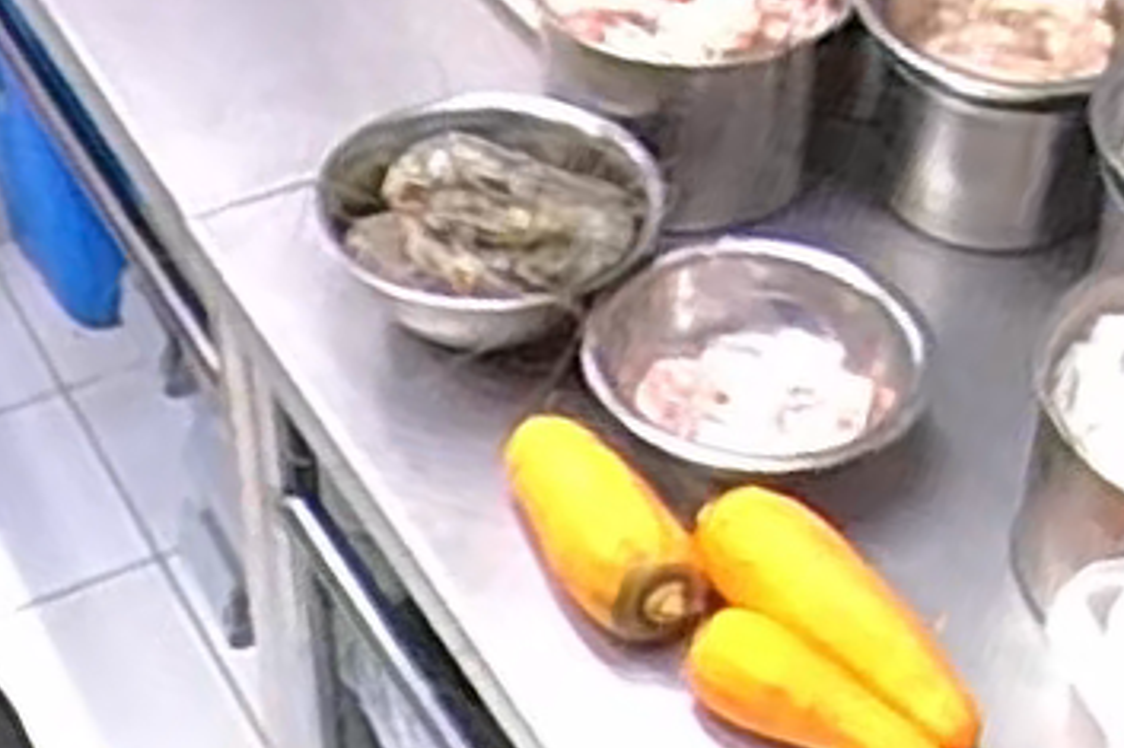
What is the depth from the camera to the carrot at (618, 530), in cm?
89.2
